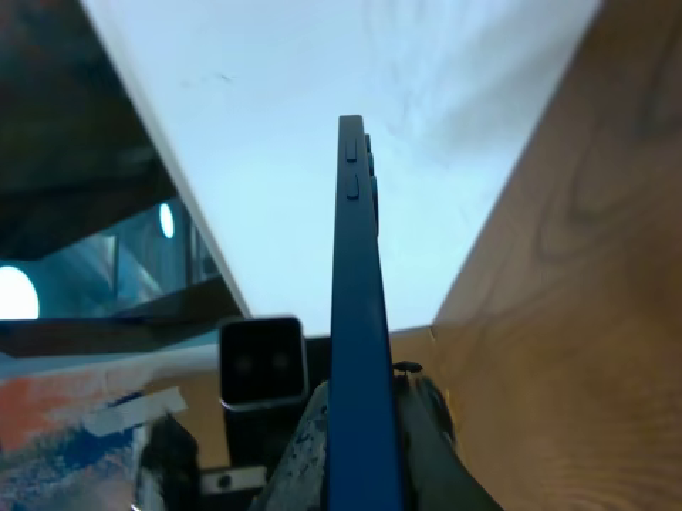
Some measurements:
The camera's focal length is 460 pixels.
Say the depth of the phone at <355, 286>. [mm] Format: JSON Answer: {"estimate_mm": 89}
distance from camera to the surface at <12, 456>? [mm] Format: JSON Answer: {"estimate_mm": 900}
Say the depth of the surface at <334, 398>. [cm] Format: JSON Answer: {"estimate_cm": 6.9}
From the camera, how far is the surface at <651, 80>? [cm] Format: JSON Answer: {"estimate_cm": 30.3}
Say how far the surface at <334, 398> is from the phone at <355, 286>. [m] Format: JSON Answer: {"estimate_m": 0.025}
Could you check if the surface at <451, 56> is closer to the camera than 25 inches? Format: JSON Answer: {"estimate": true}
